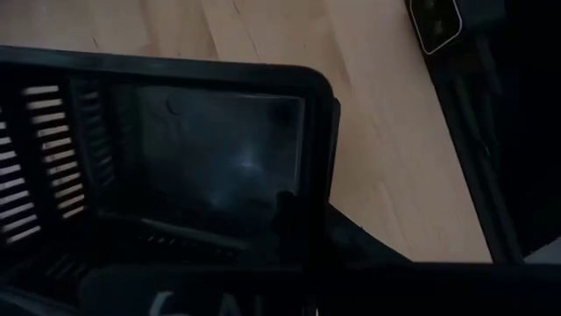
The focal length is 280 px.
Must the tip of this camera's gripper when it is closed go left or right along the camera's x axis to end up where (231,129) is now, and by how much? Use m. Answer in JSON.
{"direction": "left", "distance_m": 0.048}

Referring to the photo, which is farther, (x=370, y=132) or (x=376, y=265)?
(x=370, y=132)

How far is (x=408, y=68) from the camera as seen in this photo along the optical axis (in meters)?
0.243

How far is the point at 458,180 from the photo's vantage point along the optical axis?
0.236m

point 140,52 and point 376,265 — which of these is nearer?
point 376,265

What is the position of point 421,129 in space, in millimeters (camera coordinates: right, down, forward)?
(118, -26, 240)

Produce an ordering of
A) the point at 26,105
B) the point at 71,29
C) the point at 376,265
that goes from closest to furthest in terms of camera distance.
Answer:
the point at 376,265 < the point at 26,105 < the point at 71,29

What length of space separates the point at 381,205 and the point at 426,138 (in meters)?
0.069

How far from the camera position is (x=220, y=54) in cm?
25.8

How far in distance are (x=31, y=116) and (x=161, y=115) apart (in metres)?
0.081

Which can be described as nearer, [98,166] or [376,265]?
[376,265]

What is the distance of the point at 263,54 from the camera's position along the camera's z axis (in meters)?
0.255

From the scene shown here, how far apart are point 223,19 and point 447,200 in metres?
0.252

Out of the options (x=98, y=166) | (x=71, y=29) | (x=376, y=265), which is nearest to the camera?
(x=376, y=265)

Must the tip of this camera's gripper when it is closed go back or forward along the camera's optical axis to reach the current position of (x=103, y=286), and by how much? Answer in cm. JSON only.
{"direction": "back", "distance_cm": 7.6}

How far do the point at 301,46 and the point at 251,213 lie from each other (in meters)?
0.151

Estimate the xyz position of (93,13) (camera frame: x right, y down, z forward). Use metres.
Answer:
(-0.182, -0.141, 0.270)

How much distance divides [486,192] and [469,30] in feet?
0.435

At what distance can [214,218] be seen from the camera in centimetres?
22.9

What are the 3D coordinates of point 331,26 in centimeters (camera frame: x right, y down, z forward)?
(4.4, -11.9, 25.1)

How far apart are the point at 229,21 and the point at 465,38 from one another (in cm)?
19.1

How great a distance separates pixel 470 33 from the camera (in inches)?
7.17

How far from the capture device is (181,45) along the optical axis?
261 millimetres

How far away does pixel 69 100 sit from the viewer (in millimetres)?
205

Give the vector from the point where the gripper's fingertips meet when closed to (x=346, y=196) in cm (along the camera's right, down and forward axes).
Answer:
(4.5, 1.1, 13.4)

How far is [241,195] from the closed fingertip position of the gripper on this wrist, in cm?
12.1

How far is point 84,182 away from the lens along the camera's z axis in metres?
0.225
